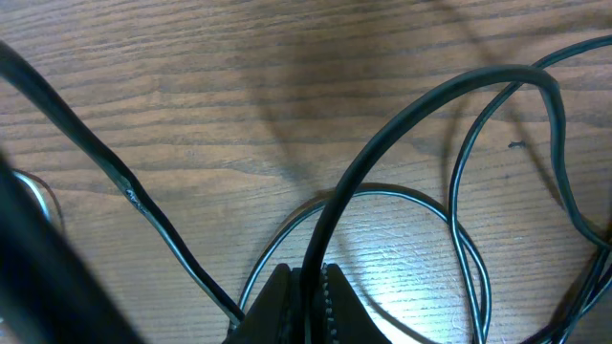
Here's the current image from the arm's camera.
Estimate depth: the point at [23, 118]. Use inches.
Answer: about 8.2 in
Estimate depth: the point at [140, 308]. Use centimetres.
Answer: about 20.6 cm
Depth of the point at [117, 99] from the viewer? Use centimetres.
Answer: about 20.0 cm
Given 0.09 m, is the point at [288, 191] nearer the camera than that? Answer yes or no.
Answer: no
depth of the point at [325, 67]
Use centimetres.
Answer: about 18.3 cm
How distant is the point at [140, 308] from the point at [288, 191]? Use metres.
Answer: about 0.129 m
